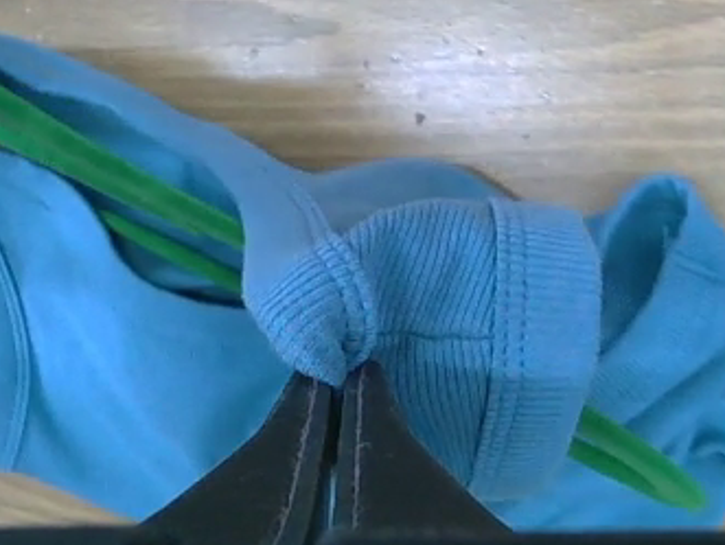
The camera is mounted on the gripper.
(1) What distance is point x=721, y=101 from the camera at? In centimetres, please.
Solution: It's about 27.3 centimetres away.
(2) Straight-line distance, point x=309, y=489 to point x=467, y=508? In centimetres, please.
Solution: Roughly 1.7 centimetres in a straight line.
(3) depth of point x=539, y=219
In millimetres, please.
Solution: Around 154 millimetres.
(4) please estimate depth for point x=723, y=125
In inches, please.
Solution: It's about 10.8 inches away.
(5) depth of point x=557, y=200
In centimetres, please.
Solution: That's 29.7 centimetres.
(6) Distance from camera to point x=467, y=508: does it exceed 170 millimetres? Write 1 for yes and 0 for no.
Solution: 0
